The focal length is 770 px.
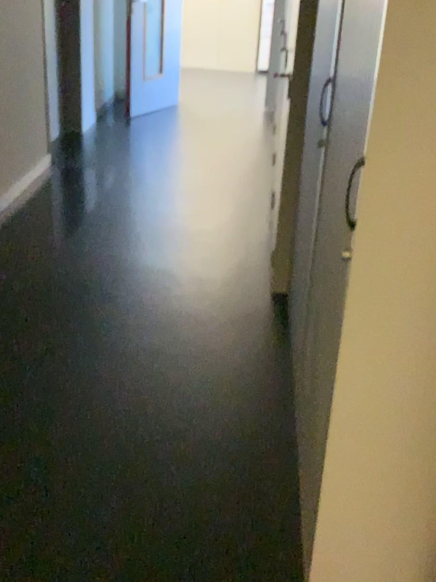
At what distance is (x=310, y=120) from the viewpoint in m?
3.01

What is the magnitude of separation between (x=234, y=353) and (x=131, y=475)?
88 centimetres

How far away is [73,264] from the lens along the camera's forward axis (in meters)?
3.94

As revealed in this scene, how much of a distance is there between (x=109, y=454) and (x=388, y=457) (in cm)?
109

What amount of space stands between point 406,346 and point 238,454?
1083 millimetres

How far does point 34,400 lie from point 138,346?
1.80ft

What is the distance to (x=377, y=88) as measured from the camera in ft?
4.65

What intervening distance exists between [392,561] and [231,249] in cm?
254

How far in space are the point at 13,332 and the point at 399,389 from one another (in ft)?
6.64

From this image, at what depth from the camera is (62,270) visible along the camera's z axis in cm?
386

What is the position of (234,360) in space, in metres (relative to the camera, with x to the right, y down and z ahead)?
(0.07, 0.28, 3.10)

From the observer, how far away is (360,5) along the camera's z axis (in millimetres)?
1876

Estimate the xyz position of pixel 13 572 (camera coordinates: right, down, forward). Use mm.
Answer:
(-543, 744, 2027)

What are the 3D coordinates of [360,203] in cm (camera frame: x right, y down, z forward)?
(28, -18, 154)

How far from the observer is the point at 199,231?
4427mm

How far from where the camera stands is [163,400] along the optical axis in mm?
2813

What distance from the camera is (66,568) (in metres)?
2.03

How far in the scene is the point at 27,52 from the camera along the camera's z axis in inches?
191
